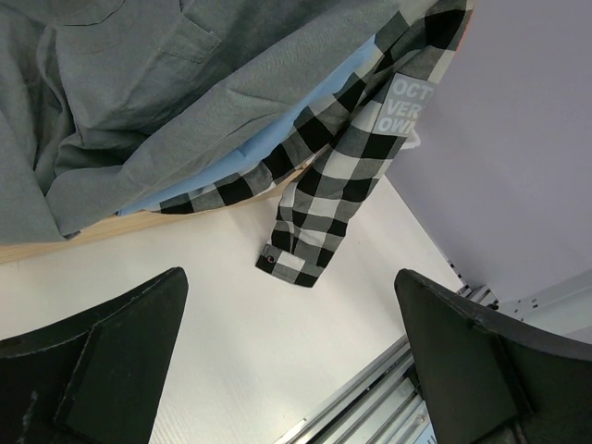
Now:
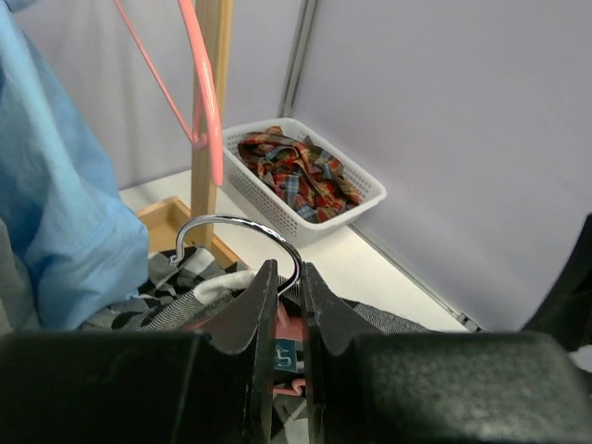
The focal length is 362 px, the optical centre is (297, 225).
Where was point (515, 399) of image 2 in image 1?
on the gripper
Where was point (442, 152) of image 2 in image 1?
[481, 109]
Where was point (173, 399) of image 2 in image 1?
on the gripper
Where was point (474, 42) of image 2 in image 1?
[552, 18]
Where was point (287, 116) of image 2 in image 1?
hidden
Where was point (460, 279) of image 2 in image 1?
[452, 224]
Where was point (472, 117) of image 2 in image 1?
[520, 85]
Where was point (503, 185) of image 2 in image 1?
[522, 151]
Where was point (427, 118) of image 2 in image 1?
[480, 76]
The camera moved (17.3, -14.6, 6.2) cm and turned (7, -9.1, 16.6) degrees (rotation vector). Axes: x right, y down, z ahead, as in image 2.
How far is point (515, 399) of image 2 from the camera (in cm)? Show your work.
In image 1: it moves with the camera, so can't triangulate
Depth by eye: about 3.0 cm
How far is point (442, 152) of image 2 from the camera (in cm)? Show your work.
In image 1: (481, 109)
Lens distortion: small
Without the rotation = (481, 109) rotated by (-7, 9.1, -16.6) degrees = (511, 90)
Shift in x = 511 - 442 = 69 px
Pixels from centre = 511 - 297 = 214 px
Depth = (focal length * move right - pixels from centre * move ahead) / shift = (362 * 17.3 - 214 * 6.2) / 69 = (6262.6 - 1326.8) / 69 = 4935.8 / 69 = 71.5 cm
